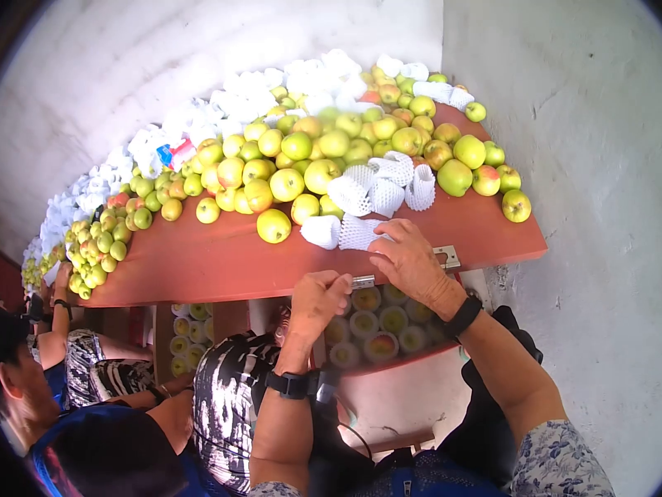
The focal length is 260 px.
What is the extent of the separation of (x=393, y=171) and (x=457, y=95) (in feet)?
1.37

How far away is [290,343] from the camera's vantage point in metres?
0.31

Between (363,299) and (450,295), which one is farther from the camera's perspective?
(363,299)

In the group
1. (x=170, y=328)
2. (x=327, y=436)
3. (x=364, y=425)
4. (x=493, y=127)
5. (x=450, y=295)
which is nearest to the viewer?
(x=450, y=295)

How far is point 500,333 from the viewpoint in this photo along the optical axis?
26.2cm

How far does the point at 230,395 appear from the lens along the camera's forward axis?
0.37m

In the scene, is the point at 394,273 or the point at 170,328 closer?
the point at 394,273

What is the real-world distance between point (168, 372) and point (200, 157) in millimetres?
706

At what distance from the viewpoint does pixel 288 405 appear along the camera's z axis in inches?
11.19

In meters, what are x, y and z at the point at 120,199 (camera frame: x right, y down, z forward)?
(-0.809, -0.189, 0.708)

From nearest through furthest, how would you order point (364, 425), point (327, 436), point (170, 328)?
point (327, 436) < point (364, 425) < point (170, 328)

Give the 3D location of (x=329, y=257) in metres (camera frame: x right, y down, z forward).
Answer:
(-0.003, 0.017, 0.476)

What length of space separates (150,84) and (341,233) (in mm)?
1027

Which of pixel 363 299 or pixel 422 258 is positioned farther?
pixel 363 299

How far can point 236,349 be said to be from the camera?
43.1 cm

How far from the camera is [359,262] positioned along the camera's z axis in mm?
467

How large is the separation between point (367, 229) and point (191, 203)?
0.51m

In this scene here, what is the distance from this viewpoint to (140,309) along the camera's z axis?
90.2cm

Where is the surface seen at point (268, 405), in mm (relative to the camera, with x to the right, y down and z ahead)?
(-87, 208, 286)

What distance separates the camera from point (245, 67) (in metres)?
0.70

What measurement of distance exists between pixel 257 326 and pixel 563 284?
3.062 feet

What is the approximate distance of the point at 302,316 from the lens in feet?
1.06

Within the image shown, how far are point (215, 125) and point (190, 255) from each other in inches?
16.54
